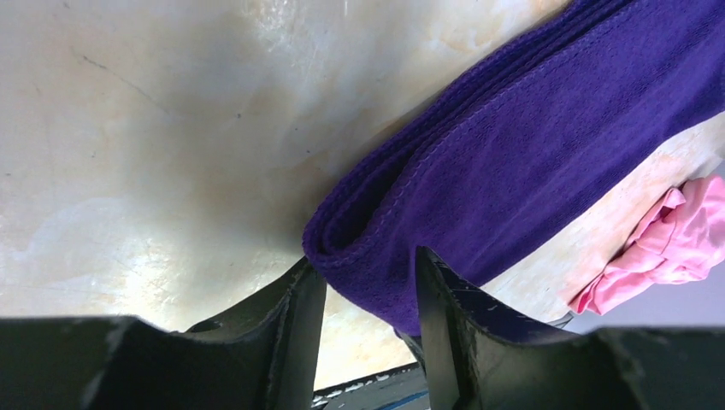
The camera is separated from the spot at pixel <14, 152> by 7.4 centimeters.
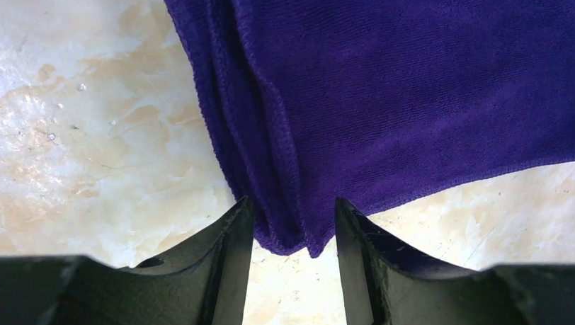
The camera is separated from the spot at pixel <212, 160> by 15.4 centimeters.
